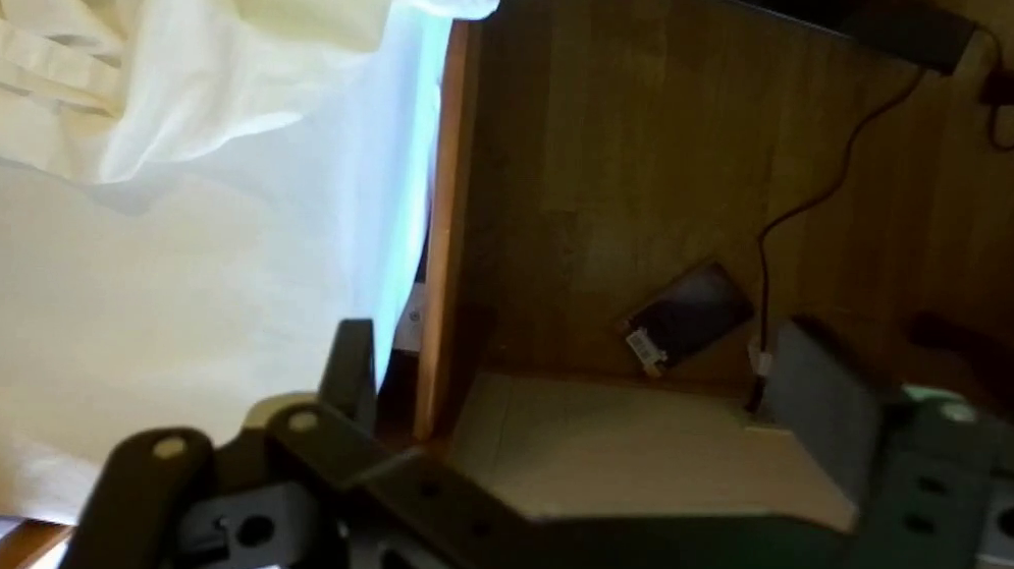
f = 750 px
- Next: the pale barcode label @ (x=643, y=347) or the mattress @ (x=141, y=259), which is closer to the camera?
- The mattress, I think.
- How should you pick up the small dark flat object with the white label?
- Grip it gently by its edges.
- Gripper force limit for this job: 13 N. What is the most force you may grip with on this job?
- You may grip with at most 13 N.
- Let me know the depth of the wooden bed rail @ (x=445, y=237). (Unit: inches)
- Its depth is about 26.1 inches.
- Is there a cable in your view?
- Yes, a dark one.
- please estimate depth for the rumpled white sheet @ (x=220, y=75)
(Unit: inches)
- 15.9 inches or so.
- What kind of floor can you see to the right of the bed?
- It is a brown wood-look floor.
